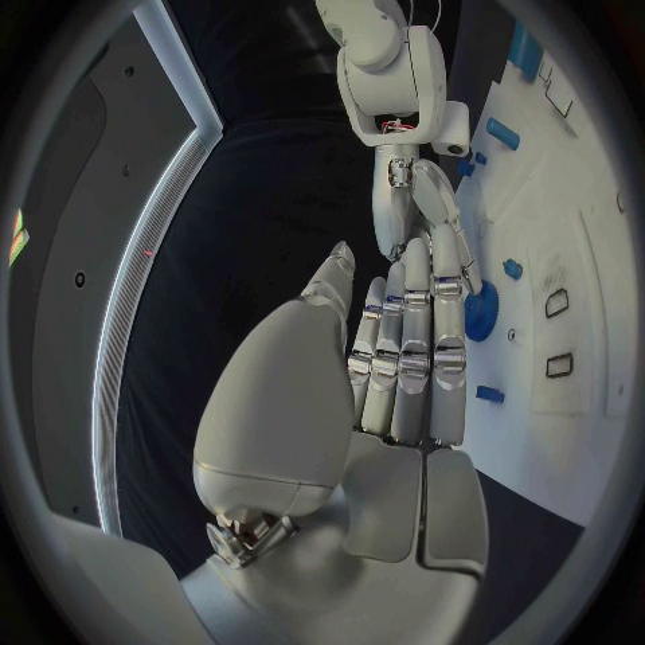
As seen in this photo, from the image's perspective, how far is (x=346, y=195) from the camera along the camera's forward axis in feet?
2.27

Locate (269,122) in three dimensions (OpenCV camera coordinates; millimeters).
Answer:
(-397, -1129, 960)

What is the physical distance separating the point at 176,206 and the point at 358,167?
1.31 metres

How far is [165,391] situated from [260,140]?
131.1 cm

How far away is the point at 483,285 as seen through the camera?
6.80 inches

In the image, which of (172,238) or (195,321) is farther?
(172,238)

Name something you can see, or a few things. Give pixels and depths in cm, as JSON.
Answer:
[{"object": "gear", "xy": [480, 308], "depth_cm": 16.9}]

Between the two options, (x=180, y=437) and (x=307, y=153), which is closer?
(x=180, y=437)

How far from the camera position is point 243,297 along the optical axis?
68.4 centimetres

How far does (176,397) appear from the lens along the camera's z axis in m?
0.66

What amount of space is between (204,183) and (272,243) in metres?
0.85

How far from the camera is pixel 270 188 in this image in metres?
0.79

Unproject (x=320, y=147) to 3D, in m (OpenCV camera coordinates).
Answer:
(-0.027, -0.730, 0.785)

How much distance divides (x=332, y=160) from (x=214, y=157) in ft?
3.36

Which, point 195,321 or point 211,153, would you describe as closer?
point 195,321

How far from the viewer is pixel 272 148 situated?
86.9cm

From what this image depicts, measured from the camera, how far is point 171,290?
807 millimetres

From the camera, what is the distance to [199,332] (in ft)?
2.30
